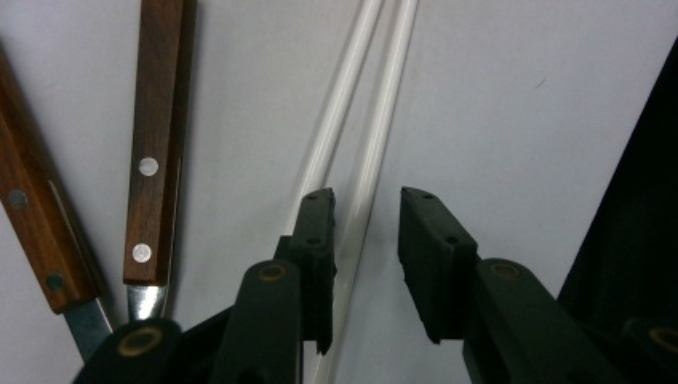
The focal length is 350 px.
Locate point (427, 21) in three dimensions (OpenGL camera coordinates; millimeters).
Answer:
(31, 60, -122)

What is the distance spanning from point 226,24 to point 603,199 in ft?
0.478

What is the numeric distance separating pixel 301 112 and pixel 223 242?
0.168 ft

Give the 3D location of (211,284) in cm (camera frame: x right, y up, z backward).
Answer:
(-4.2, -3.0, -11.6)

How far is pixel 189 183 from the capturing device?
0.384ft

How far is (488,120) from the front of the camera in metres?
0.121

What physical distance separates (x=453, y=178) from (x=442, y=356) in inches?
2.39

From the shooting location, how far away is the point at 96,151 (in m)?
0.117

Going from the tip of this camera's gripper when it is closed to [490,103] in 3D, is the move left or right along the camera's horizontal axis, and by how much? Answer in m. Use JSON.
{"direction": "right", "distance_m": 0.044}

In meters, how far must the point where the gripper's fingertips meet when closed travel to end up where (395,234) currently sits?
0.013

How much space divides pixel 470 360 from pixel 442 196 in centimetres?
6.1

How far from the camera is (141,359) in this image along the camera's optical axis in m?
0.052

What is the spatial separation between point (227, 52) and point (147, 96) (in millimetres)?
30

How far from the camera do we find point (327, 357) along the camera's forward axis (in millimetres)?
116

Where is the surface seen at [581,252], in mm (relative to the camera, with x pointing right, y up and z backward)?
(85, -21, -121)

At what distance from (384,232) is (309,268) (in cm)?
5.3

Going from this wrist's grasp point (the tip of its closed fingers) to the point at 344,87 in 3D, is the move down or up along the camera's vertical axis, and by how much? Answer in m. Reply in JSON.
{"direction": "up", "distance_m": 0.044}

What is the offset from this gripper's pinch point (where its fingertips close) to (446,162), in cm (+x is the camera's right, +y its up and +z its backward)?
(2.8, 1.8, -0.7)

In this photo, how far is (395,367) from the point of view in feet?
0.384

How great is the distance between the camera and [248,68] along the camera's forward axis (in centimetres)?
11.9

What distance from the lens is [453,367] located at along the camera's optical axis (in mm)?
118

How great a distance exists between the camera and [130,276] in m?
0.107
